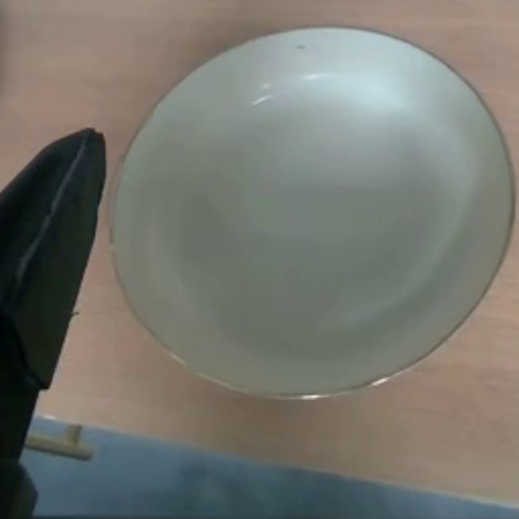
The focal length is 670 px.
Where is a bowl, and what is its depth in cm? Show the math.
Position in the image: (313, 207)
Endpoints: (170, 352), (451, 71)
Size in the image = sqrt((451 - 170)**2 + (352 - 71)**2) = 397 px
True size ~ 14.0 cm
Depth = focal length * true size / size in the image = 670 * 14.0 / 397 = 23.6 cm
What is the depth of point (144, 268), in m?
0.234
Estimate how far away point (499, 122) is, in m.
0.250
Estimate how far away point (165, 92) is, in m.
0.282
